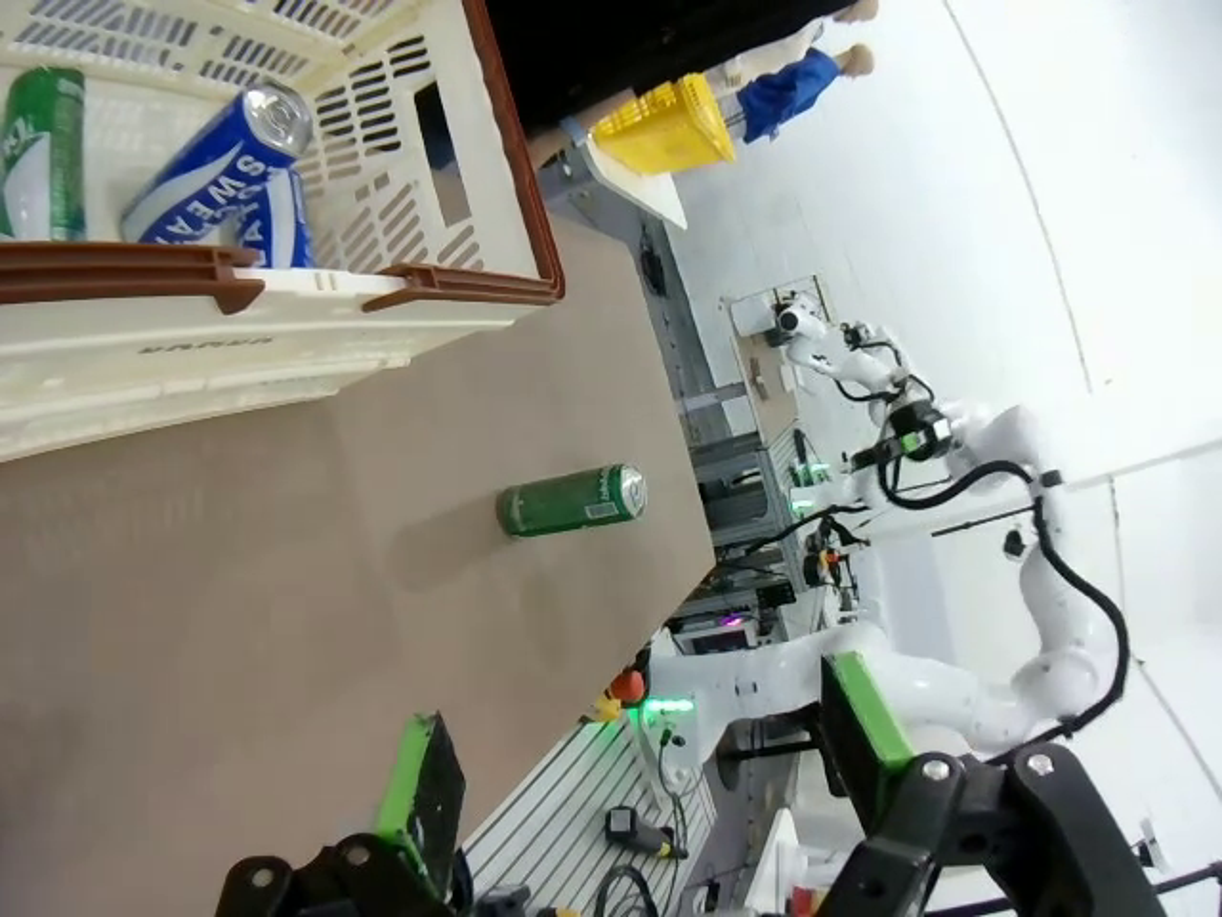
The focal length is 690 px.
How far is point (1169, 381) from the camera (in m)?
3.235
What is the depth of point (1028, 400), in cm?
367.3
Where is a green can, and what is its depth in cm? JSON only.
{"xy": [608, 495], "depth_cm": 62.5}
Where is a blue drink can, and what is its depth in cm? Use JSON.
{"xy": [273, 228], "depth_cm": 39.8}
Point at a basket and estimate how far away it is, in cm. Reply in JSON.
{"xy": [673, 128], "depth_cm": 114.3}
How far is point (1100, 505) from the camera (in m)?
3.587
